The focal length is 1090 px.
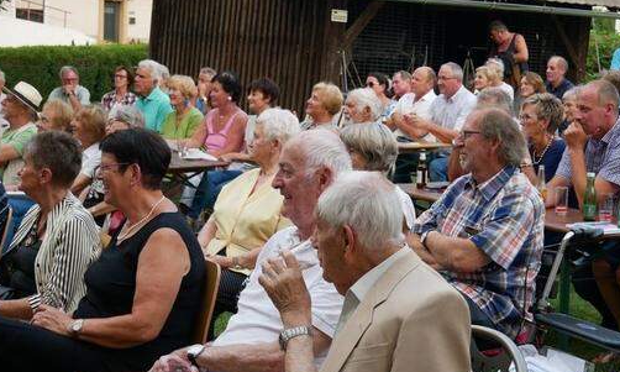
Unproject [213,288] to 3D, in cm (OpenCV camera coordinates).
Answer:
(-37, 39, 417)

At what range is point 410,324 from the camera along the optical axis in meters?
2.66

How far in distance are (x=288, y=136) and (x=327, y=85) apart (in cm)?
307

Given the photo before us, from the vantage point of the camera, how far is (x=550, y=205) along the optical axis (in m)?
6.65

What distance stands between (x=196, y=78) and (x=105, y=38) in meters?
27.7

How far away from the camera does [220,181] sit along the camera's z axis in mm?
9716

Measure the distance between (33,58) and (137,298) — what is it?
82.6 feet

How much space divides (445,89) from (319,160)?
7022 mm

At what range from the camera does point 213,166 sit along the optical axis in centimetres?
920

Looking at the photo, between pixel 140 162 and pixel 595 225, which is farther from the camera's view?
pixel 595 225

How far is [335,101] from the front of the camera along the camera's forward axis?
29.2ft

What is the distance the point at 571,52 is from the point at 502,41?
391cm

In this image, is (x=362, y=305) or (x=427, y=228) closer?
(x=362, y=305)

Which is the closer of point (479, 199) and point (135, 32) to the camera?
point (479, 199)

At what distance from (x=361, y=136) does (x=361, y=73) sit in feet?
33.8

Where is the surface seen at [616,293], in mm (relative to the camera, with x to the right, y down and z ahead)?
(1862, 652, 6586)

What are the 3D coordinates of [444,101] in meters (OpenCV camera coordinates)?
(1.38, -0.86, 11.20)

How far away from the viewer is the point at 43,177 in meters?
4.88

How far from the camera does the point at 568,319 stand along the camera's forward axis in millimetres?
4509

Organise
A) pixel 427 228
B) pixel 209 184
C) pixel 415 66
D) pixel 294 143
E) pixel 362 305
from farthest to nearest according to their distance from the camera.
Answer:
pixel 415 66, pixel 209 184, pixel 427 228, pixel 294 143, pixel 362 305

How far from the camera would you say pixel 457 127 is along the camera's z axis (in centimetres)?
1067

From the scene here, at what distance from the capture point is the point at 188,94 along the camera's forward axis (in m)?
11.5

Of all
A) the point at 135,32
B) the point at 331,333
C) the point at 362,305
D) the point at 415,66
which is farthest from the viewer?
the point at 135,32
